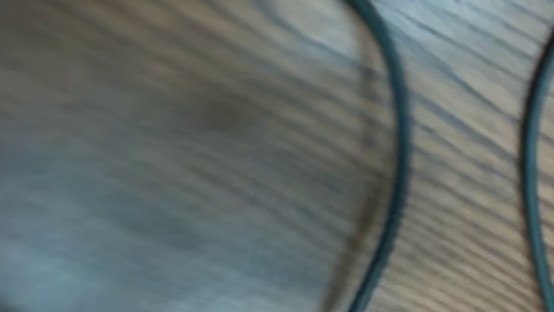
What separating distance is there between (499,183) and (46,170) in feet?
0.401

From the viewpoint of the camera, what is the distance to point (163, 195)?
0.150 m

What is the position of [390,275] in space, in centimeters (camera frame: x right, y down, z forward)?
(3.4, 3.6, 16.2)

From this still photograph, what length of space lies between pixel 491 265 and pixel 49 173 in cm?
12.8

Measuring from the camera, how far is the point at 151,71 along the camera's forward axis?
0.453 ft

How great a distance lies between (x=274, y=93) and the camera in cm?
14.1

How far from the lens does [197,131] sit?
144 millimetres

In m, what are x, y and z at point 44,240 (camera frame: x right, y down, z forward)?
(-0.060, 0.022, 0.153)

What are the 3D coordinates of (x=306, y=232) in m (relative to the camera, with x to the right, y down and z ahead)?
(0.009, 0.022, 0.155)

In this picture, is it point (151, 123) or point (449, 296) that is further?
point (449, 296)

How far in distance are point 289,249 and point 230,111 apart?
0.043m

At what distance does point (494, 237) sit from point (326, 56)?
0.076 m

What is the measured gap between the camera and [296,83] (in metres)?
0.140

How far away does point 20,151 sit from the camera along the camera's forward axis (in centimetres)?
14.4

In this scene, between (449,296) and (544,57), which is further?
(449,296)

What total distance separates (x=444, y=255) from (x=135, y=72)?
0.101 metres

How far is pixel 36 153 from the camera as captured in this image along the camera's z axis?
144 millimetres

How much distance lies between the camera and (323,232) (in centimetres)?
15.5

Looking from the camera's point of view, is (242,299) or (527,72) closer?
(527,72)

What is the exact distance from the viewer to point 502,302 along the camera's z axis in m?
0.168

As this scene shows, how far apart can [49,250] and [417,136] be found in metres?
0.103
